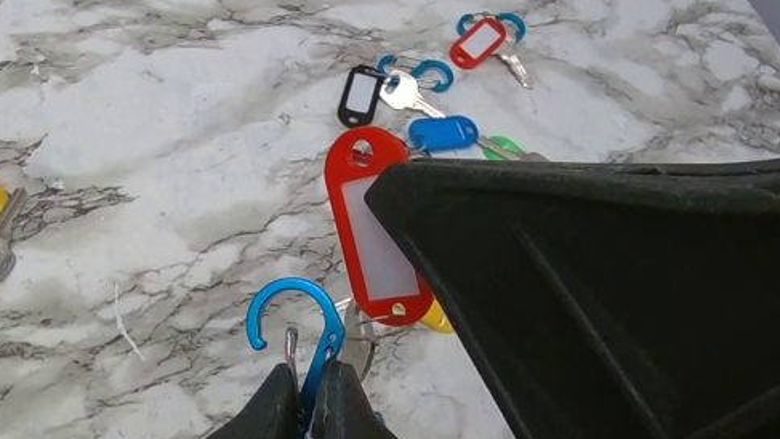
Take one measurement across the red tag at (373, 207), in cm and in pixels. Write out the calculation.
Physical size ~ 4.8 cm
Edge pixels: (359, 127), (394, 324)
Size in pixels = sqrt((394 - 359)**2 + (324 - 127)**2) = 200 px
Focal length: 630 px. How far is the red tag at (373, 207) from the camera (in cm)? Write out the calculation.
Distance from the camera = focal length * physical size / size in pixels = 630 * 4.8 / 200 = 15.1 cm
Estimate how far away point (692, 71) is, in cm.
49.0
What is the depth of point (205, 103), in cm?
36.2
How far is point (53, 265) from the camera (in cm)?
30.0
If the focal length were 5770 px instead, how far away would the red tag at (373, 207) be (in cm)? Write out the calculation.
Distance from the camera = focal length * physical size / size in pixels = 5770 * 4.8 / 200 = 138.5 cm
